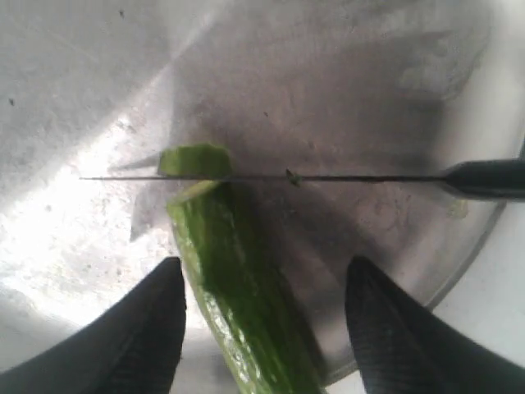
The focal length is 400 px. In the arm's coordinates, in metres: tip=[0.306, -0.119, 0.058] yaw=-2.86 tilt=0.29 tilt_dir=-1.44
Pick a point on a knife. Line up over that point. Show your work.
Knife: at (247, 177)
Going straight down, the gripper lands at: (264, 271)
Error right in the image ~ -0.006 m
Error up in the image ~ 0.030 m
Image right, in the arm's axes = (cos(yaw), sin(yaw)) = (cos(-2.86), sin(-2.86)) = (-0.961, -0.278)
Image up, in the arm's axes = (-sin(yaw), cos(yaw)) = (0.278, -0.961)
Move = error right * image right + error up * image up = -0.006 * (-0.961, -0.278) + 0.030 * (0.278, -0.961) = (0.014, -0.027) m
New position = tip + move = (0.306, -0.119) + (0.014, -0.027) = (0.320, -0.146) m
Distance to move = sqrt(0.014**2 + (-0.027)**2) = 0.030 m
Lined up before the move (within 0.02 m)? 0.030 >= 0.02, so no
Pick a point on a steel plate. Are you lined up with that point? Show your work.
Steel plate: at (353, 91)
Going straight down, the gripper lands at: (264, 271)
Error right in the image ~ 0.032 m
Error up in the image ~ 0.061 m
Image right, in the arm's axes = (cos(yaw), sin(yaw)) = (cos(-2.86), sin(-2.86)) = (-0.961, -0.278)
Image up, in the arm's axes = (-sin(yaw), cos(yaw)) = (0.278, -0.961)
Move = error right * image right + error up * image up = 0.032 * (-0.961, -0.278) + 0.061 * (0.278, -0.961) = (-0.014, -0.068) m
New position = tip + move = (0.306, -0.119) + (-0.014, -0.068) = (0.292, -0.187) m
Distance to move = sqrt((-0.014)**2 + (-0.068)**2) = 0.069 m
Lined up (within 0.02 m)? 0.069 >= 0.02, so no
